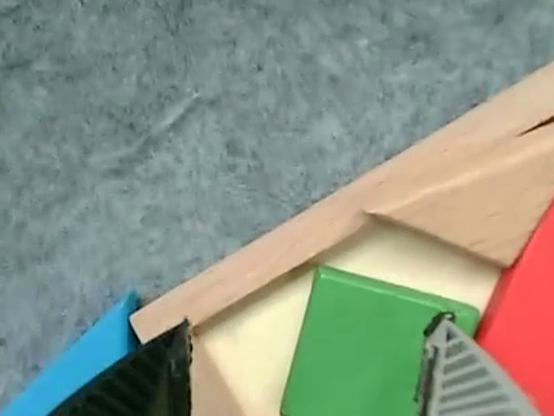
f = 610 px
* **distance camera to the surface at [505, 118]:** 5 inches
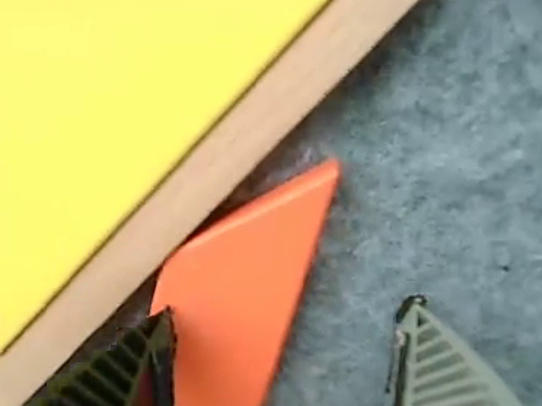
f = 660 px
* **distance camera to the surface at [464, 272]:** 5 inches
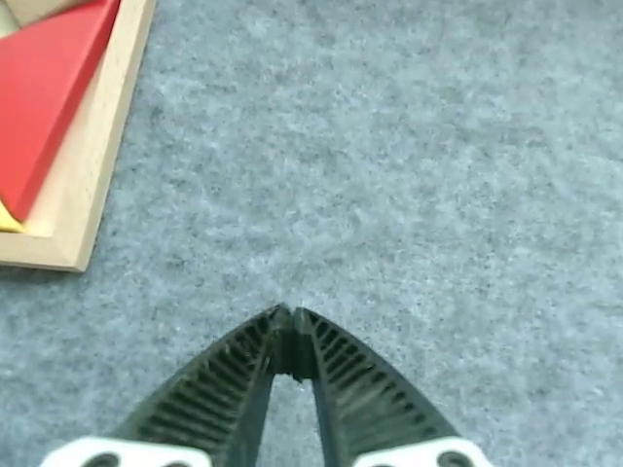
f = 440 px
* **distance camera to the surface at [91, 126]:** 6 inches
